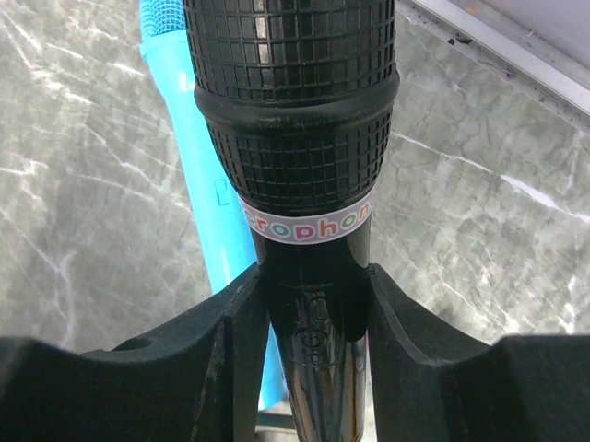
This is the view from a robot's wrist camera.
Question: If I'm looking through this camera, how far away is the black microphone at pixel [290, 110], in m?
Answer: The black microphone at pixel [290, 110] sits about 0.077 meters away.

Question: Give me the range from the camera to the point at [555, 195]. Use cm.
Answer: Looks like 19.6 centimeters.

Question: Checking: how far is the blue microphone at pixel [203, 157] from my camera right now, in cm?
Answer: The blue microphone at pixel [203, 157] sits about 21.2 centimeters away.

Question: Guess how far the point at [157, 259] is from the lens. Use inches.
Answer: Maybe 10.6 inches.

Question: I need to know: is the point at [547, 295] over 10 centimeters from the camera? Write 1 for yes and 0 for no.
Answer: 1

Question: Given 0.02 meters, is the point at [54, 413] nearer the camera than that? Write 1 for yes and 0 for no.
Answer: 0

